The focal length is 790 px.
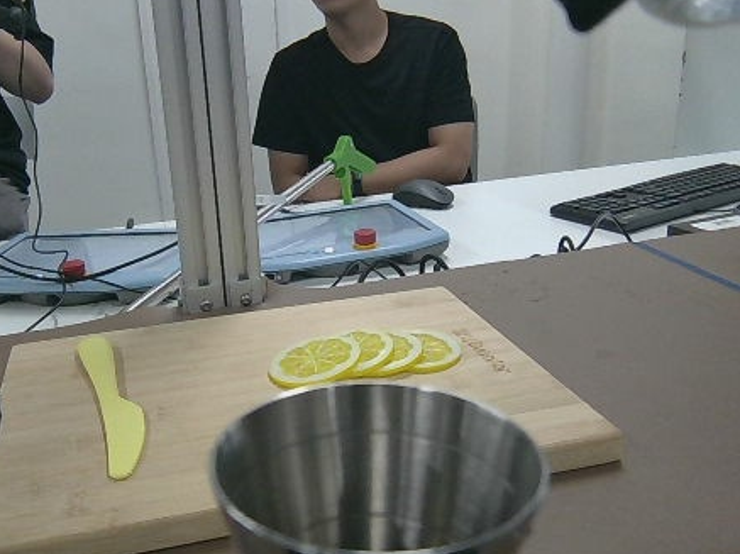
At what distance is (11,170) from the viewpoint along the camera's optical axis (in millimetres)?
1466

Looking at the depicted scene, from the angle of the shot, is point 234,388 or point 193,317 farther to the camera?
point 193,317

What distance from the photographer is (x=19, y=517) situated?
0.352 metres

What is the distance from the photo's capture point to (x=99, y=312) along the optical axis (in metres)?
0.914

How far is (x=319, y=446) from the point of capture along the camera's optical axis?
138 mm

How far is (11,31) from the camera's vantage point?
1.191 metres

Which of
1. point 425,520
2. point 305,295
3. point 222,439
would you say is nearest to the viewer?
point 222,439

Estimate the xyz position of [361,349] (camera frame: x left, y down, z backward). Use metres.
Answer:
(0.005, 0.046, -0.498)

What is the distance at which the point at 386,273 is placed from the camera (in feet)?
3.336

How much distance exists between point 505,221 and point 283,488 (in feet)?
3.717

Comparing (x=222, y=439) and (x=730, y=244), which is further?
(x=730, y=244)

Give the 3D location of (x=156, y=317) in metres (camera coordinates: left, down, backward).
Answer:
(0.167, 0.032, -0.605)

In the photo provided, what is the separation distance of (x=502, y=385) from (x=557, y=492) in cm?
8.5

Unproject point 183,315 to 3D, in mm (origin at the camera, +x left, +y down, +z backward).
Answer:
(146, 30, -607)

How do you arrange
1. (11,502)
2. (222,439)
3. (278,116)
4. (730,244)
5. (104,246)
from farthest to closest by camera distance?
(278,116) > (104,246) > (730,244) > (11,502) > (222,439)

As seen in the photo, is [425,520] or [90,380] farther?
[90,380]

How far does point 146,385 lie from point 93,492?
112 mm

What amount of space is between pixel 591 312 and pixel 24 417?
41.4 cm

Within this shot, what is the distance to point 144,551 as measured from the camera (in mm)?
353

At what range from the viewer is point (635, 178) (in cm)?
145.3

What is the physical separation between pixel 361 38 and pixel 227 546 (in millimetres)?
1505

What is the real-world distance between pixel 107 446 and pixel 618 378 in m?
0.317

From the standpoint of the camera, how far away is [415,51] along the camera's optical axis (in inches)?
67.45
